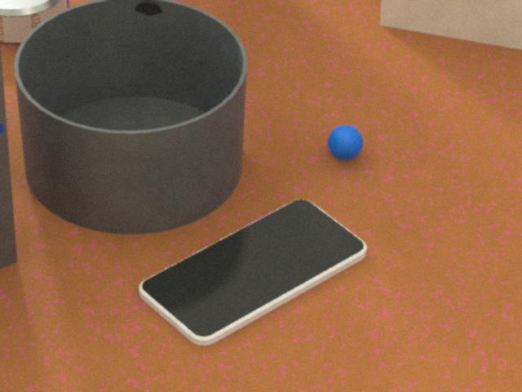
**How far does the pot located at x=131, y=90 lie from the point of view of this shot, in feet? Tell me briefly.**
Around 5.3ft.

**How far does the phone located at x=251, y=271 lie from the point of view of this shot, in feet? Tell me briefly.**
Around 4.7ft.

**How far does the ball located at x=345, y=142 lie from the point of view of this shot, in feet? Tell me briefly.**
Around 5.0ft.

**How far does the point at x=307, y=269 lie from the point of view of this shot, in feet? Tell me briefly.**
Around 4.7ft.

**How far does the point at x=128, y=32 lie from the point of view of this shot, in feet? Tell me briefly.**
Around 5.1ft.

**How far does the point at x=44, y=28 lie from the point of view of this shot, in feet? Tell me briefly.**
Around 5.0ft.

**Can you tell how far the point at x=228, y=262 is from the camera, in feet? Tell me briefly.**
4.8ft, roughly.

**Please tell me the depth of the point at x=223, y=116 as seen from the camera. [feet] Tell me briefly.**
Estimated at 4.8ft.

